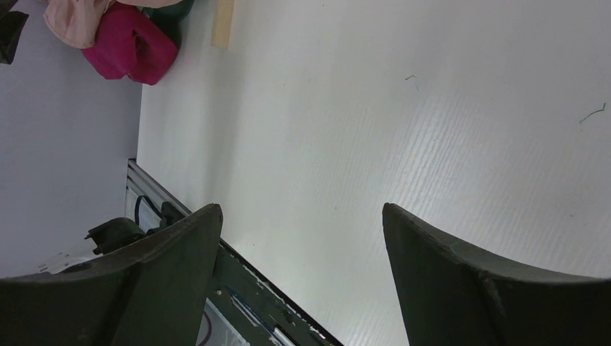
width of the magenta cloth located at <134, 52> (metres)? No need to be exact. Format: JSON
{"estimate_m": 0.15}
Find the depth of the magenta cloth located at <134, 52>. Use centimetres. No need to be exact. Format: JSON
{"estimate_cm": 46}
